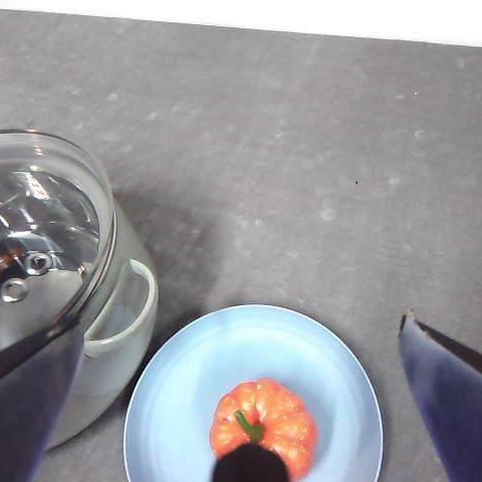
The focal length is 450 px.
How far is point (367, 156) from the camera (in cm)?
52.9
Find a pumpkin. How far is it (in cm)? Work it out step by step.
Position in the image: (265, 423)
Endpoints: (215, 409), (316, 440)
Size in the image = √((316 − 215)² + (440 − 409)²) = 106 px
Physical size ≈ 7.4 cm
Distance = focal length × physical size / size in the image = 450 × 7.4 / 106 = 31.4 cm
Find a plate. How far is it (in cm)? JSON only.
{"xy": [186, 382], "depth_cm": 39.5}
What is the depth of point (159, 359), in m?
0.389
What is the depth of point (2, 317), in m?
0.421
